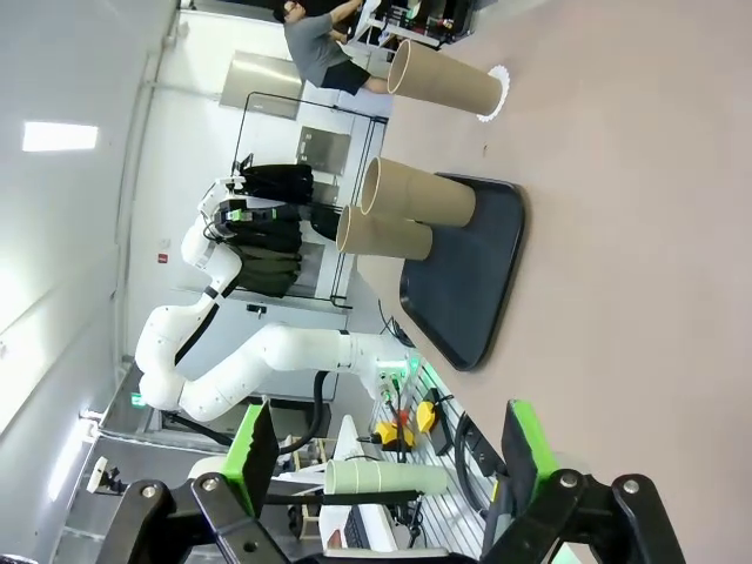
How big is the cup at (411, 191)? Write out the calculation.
Real span ≈ 17.0 cm
Edges: (363, 185), (475, 199)
Span in the image = sqrt((475 - 363)^2 + (199 - 185)^2) = 113 px
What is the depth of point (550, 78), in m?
0.464
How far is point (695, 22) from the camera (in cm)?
24.6
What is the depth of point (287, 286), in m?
4.283
